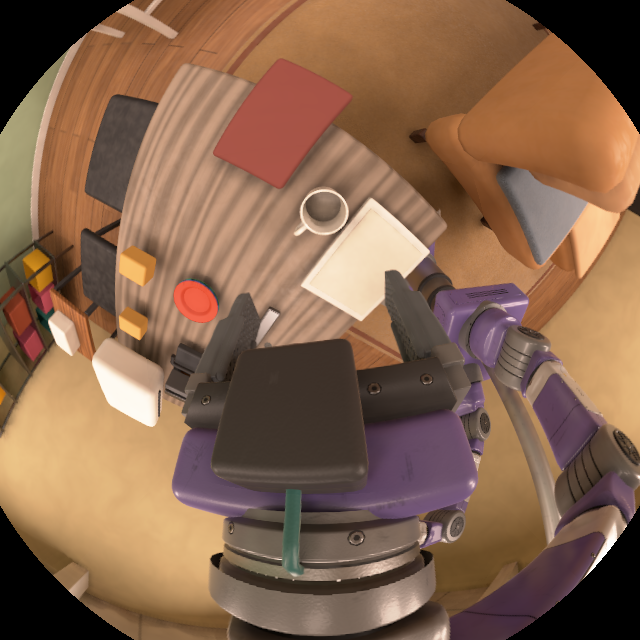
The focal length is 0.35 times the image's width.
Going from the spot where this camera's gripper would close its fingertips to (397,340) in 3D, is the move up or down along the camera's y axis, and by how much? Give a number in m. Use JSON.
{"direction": "down", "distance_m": 0.028}

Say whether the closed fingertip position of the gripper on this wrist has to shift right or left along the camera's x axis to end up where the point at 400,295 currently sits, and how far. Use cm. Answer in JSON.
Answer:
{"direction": "right", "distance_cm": 4.6}

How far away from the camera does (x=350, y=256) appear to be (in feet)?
1.676

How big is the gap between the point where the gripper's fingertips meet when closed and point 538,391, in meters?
0.370

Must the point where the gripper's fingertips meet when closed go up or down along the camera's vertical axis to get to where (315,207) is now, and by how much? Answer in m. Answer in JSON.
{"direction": "up", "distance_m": 0.233}

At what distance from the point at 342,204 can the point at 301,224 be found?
9.9 centimetres

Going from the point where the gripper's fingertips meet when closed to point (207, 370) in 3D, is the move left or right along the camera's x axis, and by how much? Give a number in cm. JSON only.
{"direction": "left", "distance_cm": 5.4}

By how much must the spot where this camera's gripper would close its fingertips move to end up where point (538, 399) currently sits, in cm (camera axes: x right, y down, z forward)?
(33.6, 13.8, 5.0)

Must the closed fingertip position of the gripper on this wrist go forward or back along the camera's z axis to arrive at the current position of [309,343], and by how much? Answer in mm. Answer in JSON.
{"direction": "back", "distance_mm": 101}

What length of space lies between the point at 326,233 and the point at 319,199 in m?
0.102

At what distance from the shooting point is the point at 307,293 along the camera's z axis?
602 mm

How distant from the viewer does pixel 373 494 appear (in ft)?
0.136

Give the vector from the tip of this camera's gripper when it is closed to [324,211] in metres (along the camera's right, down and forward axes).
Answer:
(0.011, -0.225, 0.299)

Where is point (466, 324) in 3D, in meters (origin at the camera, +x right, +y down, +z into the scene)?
(0.355, 0.011, 0.460)

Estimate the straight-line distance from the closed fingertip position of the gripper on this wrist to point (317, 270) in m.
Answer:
0.395

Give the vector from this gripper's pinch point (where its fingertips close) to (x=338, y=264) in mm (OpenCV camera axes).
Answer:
(46, -117, 367)

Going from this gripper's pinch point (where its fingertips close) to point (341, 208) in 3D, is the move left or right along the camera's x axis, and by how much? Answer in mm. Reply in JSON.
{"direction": "right", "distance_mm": 48}

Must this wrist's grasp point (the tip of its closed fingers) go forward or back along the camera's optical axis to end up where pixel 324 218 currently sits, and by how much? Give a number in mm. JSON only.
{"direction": "forward", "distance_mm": 310}

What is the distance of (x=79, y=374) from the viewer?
4.069ft
